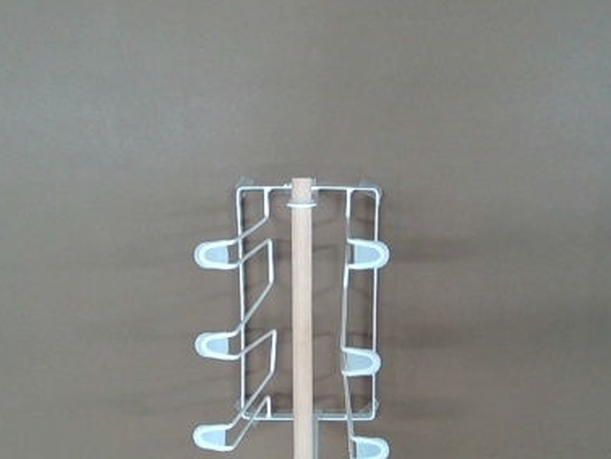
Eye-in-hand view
Question: Camera-to-point x=158, y=54 range?
Answer: 588 millimeters or so.

Question: Estimate how far point x=475, y=153 lies from point x=525, y=109 in the physical scene.
Answer: Straight line: 60 millimeters.

Question: Point x=598, y=96 is less than 420 millimeters from camera, true? Reply YES or NO.
Answer: NO

Question: camera to point x=525, y=109 distance pls
Answer: It's 582 millimeters away.

Question: From the camera, how far is point x=282, y=111?
Answer: It's 590 millimeters away.

Question: If I'm looking through this camera, how far away is point x=324, y=370?
Answer: The depth is 616 millimeters.

